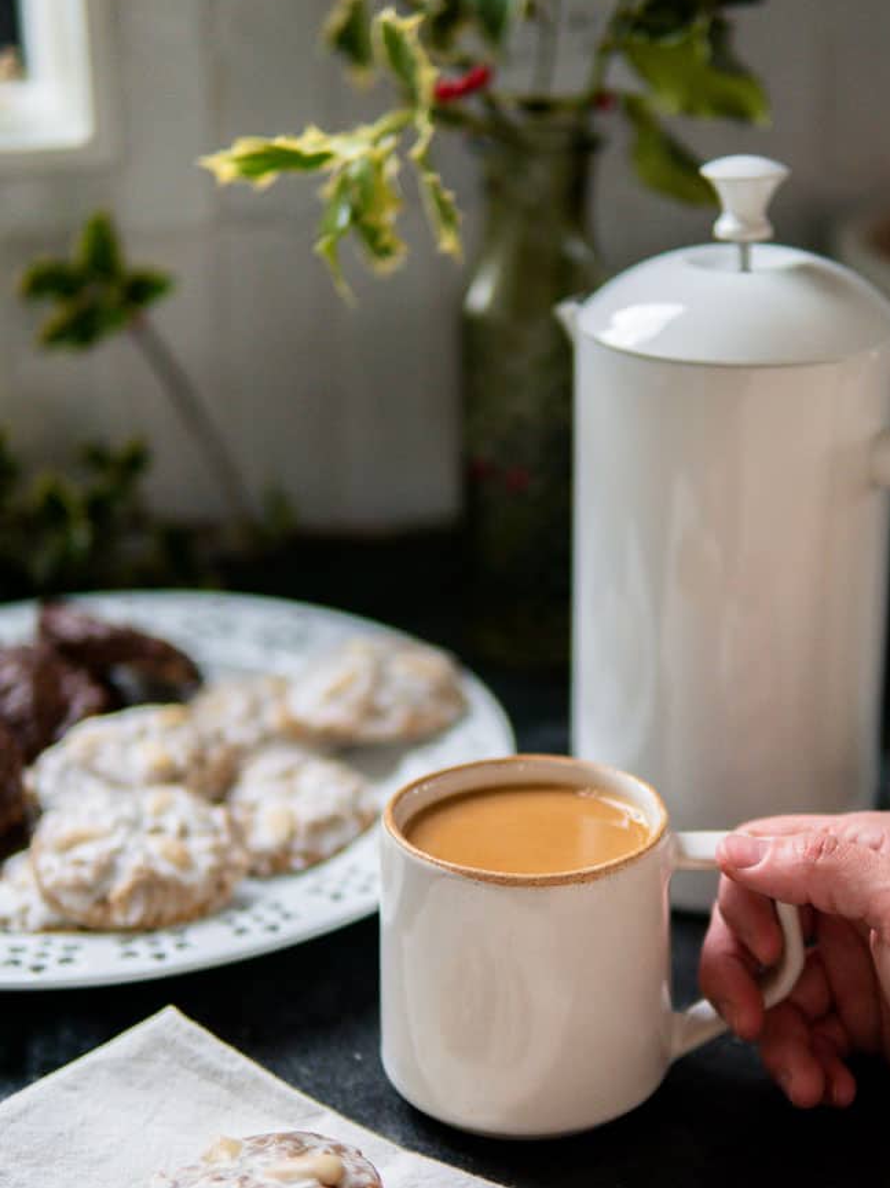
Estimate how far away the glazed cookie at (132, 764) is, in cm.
96.0
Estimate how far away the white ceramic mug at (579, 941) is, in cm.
73.7
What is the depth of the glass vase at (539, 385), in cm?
117.0
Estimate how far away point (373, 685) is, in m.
1.036
